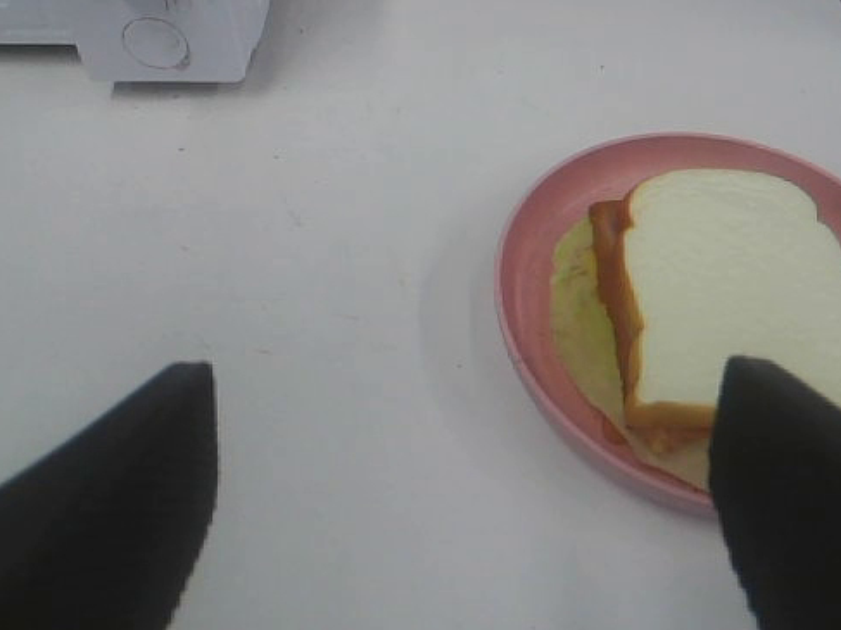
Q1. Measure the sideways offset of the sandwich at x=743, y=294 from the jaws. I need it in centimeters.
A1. right by 12.3

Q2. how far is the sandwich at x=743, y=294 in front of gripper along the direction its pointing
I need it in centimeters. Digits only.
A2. 22.6

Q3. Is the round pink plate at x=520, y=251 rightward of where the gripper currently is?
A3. yes

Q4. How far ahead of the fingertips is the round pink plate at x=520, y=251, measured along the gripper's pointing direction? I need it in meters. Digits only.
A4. 0.285

